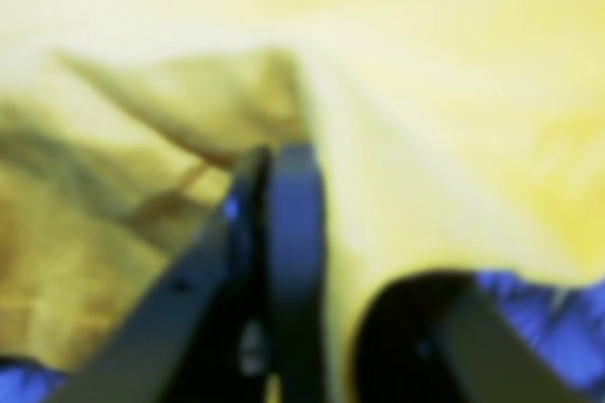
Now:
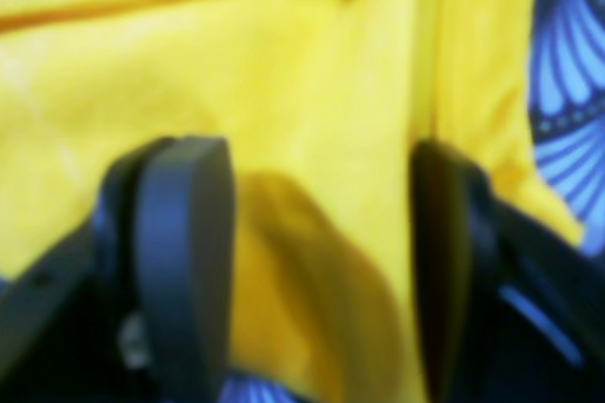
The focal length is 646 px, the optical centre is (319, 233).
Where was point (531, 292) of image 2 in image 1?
on the gripper
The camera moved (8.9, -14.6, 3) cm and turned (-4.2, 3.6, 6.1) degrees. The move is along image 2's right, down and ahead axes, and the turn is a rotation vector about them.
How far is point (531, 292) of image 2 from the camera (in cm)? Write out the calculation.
Same point in image 1: it moves with the camera, so can't triangulate
Depth by eye: about 7.8 cm
